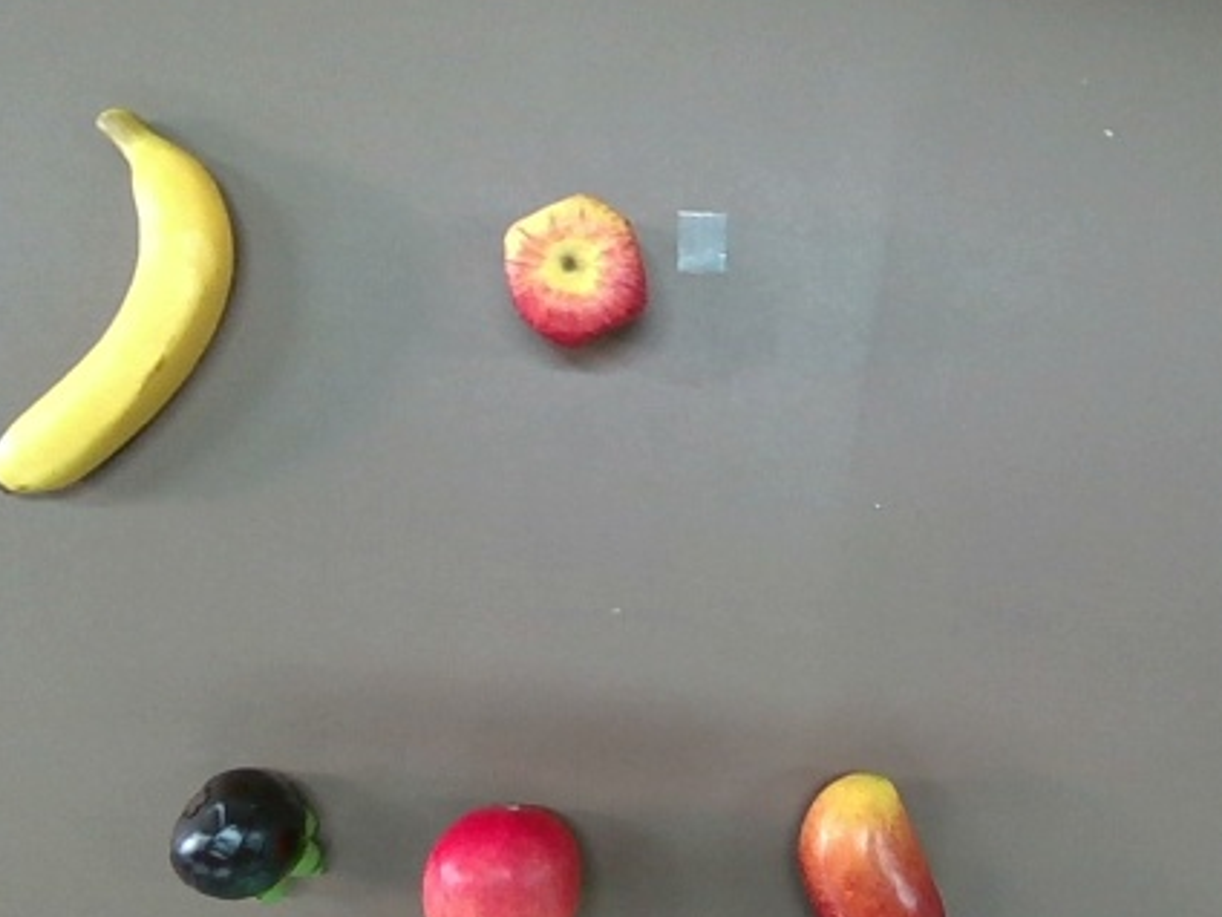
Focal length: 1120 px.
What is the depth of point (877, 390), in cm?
57.7
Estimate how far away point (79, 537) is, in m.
0.56
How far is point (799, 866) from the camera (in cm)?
60.0
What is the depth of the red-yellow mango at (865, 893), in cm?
56.4
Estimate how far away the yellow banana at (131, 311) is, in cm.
54.2
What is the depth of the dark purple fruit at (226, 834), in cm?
51.0
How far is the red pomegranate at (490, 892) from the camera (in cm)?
53.2
